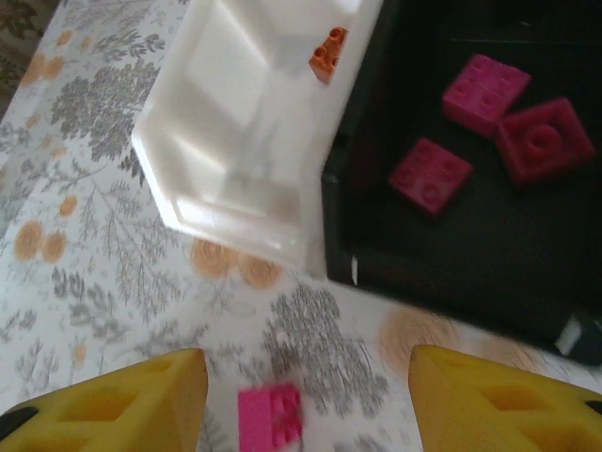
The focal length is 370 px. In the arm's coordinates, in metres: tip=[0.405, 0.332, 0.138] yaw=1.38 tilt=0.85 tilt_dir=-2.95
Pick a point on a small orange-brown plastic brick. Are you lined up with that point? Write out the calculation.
Small orange-brown plastic brick: pixel (324, 58)
Going straight down, the gripper lands at: (392, 357)
Gap right in the image ≈ -0.020 m
Gap up in the image ≈ 0.184 m
Image right, in the arm's axes = (cos(yaw), sin(yaw)) = (cos(1.38), sin(1.38)) = (0.190, 0.982)
Image up, in the arm's axes = (-sin(yaw), cos(yaw)) = (-0.982, 0.190)
Move = gap right * image right + gap up * image up = -0.020 * (0.190, 0.982) + 0.184 * (-0.982, 0.190) = (-0.184, 0.015) m
Goal = tip + move = (0.405, 0.332) + (-0.184, 0.015) = (0.221, 0.347) m
Distance to move = sqrt((-0.184)^2 + 0.015^2) = 0.185 m
Lined up (within 0.02 m)? 0.185 >= 0.02, so no
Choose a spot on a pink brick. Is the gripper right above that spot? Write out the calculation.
Pink brick: pixel (487, 85)
Going straight down, the gripper lands at: (392, 357)
Gap right in the image ≈ 0.069 m
Gap up in the image ≈ 0.135 m
Image right, in the arm's axes = (cos(yaw), sin(yaw)) = (cos(1.38), sin(1.38)) = (0.190, 0.982)
Image up, in the arm's axes = (-sin(yaw), cos(yaw)) = (-0.982, 0.190)
Move = gap right * image right + gap up * image up = 0.069 * (0.190, 0.982) + 0.135 * (-0.982, 0.190) = (-0.119, 0.093) m
Goal = tip + move = (0.405, 0.332) + (-0.119, 0.093) = (0.286, 0.425) m
Distance to move = sqrt((-0.119)^2 + 0.093^2) = 0.151 m
Lined up (within 0.02 m)? 0.151 >= 0.02, so no
